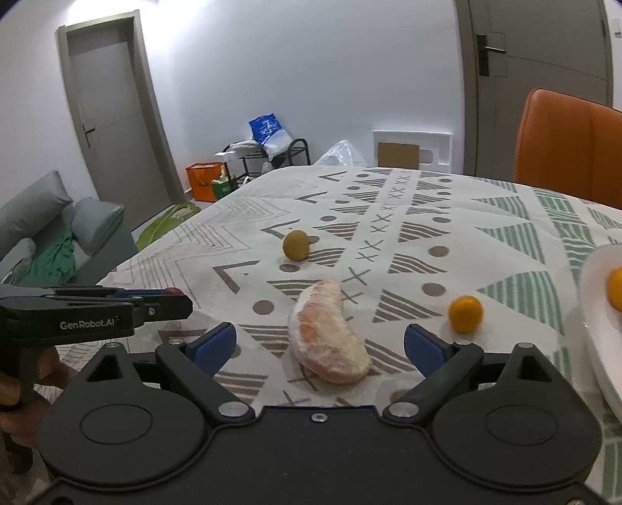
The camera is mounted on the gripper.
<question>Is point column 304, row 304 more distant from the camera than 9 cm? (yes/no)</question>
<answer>Yes.</answer>
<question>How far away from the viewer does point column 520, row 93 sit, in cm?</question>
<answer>Depth: 101.6 cm.</answer>
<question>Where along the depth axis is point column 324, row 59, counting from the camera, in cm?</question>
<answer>The depth is 143.0 cm.</answer>
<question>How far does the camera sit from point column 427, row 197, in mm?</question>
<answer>339 mm.</answer>
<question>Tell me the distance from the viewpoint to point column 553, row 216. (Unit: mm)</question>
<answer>Looks like 261 mm.</answer>
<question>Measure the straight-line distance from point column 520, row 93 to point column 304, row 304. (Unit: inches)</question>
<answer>About 61.5 in, straight-line.</answer>
